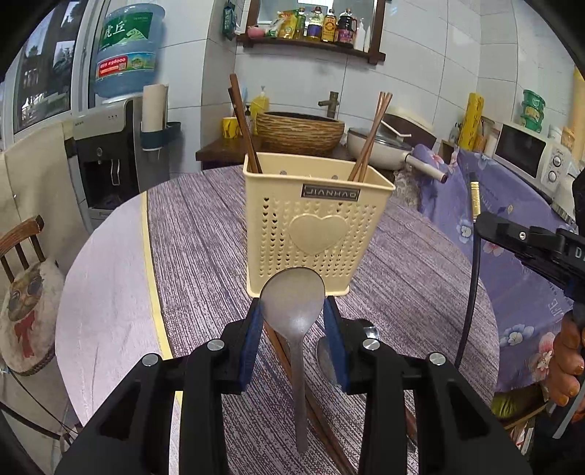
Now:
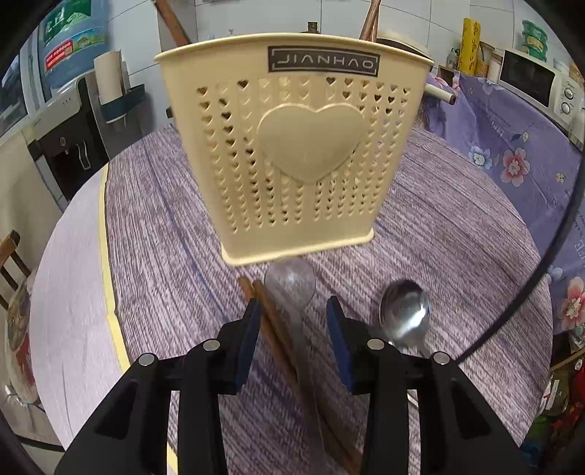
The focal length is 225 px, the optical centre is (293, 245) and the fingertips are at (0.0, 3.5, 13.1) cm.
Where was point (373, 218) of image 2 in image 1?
[349, 279]
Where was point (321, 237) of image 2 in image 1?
[314, 287]
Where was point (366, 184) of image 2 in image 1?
[345, 258]
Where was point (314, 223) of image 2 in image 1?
[310, 278]
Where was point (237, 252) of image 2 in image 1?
[259, 288]
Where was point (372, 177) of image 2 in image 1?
[349, 255]
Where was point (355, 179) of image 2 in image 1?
[338, 255]
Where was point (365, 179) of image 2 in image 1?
[345, 255]
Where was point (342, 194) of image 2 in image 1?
[329, 263]
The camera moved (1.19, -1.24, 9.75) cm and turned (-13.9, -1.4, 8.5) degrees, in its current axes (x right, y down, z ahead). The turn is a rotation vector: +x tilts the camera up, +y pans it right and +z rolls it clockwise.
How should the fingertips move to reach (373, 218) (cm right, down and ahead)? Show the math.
Same point in image 1: (349, 279)
Lens distortion: too large to triangulate
Depth ≈ 17.2 cm
Right of the camera ≈ 6.5 cm
Down from the camera ≈ -2.2 cm
Offset = (right, down, depth) − fingertips = (6.5, -2.2, 17.2) − (0.0, 3.5, 13.1) = (6.5, -5.7, 4.1) cm
Between the fingers? no
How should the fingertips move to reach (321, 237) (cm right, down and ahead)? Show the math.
Same point in image 1: (314, 287)
Lens distortion: small
Without the rotation = (314, 287) rotated by (13.9, 1.4, -8.5) degrees = (321, 228)
Disparity in y = 228 − 237 = -9 px, too small to triangulate
Depth ≈ 17.4 cm
Right of the camera = (x − centre x) × depth / focal length = (321 − 293) × 17.4 / 225 = 2.2 cm
Down from the camera = (y − centre y) × depth / focal length = (237 − 245) × 17.4 / 225 = -0.6 cm
Offset = (right, down, depth) − fingertips = (2.2, -0.6, 17.4) − (0.0, 3.5, 13.1) = (2.2, -4.1, 4.3) cm
Between the fingers? no
